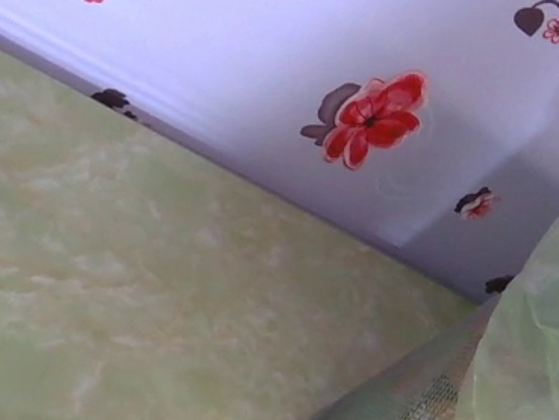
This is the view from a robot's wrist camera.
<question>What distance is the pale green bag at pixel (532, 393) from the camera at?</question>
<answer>Approx. 231 mm.</answer>
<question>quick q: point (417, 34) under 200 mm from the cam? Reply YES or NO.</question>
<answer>NO.</answer>
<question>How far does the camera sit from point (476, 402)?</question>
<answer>Approx. 244 mm.</answer>
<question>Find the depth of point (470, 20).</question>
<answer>Approx. 478 mm.</answer>
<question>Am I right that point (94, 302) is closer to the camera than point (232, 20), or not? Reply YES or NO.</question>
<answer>YES.</answer>
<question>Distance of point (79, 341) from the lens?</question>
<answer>Approx. 391 mm.</answer>
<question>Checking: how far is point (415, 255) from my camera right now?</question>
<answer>Approx. 679 mm.</answer>
